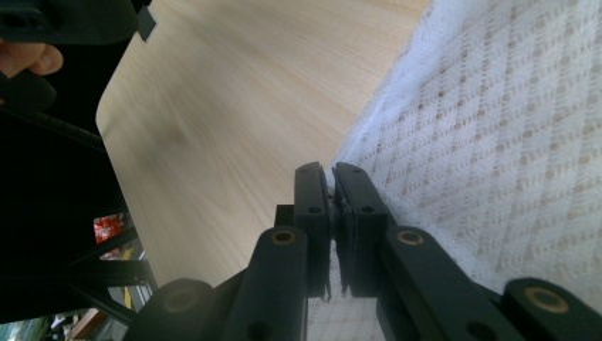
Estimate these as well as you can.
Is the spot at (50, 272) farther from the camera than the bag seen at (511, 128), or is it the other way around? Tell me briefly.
The spot at (50, 272) is deeper.
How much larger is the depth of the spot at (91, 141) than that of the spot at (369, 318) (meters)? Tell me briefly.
0.210 meters behind.
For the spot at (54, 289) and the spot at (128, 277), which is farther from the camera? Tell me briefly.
The spot at (128, 277) is deeper.
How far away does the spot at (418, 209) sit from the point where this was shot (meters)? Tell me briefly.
Depth: 0.106 meters.
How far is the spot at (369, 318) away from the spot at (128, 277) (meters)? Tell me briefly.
I'd say 1.437 meters.
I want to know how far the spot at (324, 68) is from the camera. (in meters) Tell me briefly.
The depth is 0.146 meters.
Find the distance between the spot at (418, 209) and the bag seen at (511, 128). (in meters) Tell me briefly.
Estimated: 0.037 meters.
